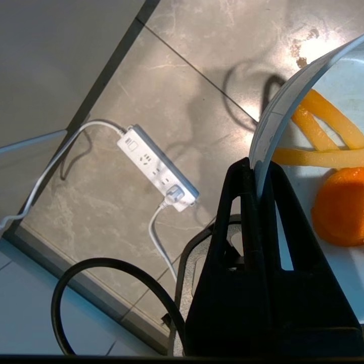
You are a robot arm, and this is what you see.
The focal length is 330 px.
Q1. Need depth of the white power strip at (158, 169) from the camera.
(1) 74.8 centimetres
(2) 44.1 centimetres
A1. 1

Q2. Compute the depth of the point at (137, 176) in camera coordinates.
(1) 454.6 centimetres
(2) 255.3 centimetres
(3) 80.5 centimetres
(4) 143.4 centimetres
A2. 3

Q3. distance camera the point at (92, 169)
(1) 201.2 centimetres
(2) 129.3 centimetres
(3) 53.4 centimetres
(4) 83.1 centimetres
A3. 4

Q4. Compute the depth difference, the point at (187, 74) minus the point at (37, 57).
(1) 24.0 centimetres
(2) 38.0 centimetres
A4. 1

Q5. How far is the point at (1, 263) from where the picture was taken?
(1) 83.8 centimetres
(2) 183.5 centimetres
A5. 1

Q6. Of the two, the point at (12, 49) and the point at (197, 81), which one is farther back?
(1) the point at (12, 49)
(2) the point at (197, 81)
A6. 2

